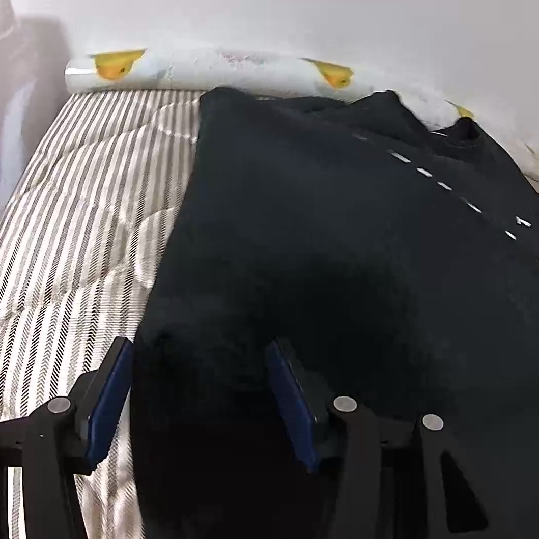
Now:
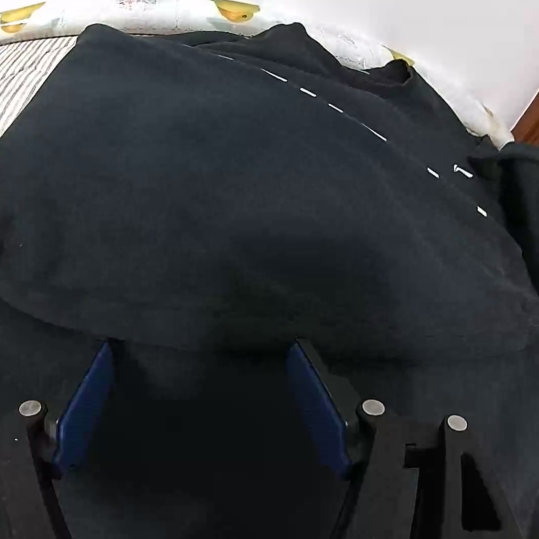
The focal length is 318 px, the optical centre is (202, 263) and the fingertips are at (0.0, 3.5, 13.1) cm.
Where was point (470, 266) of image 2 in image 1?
[527, 311]
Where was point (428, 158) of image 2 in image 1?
[499, 214]
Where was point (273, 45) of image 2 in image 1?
[374, 114]
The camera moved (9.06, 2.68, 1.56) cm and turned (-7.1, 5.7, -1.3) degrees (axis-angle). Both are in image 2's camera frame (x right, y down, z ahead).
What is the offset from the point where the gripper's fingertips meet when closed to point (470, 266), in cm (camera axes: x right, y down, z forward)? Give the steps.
Match in image 1: (527, 311)
Lens distortion: too large to triangulate
Depth by eye ≈ 15.9 cm
Right of the camera ≈ 18.4 cm
Down from the camera ≈ 0.2 cm
From the fingertips = (right, down, depth) - fingertips = (18.4, 0.2, 15.9) - (0.0, 3.5, 13.1) = (18.4, -3.3, 2.8) cm
Between the fingers? no
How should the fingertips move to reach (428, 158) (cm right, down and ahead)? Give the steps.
Match in image 1: (499, 214)
Lens distortion: too large to triangulate
Depth by eye ≈ 21.0 cm
Right of the camera ≈ 19.5 cm
Down from the camera ≈ -9.1 cm
From the fingertips = (right, down, depth) - fingertips = (19.5, -9.1, 21.0) - (0.0, 3.5, 13.1) = (19.5, -12.6, 7.9) cm
Between the fingers? no
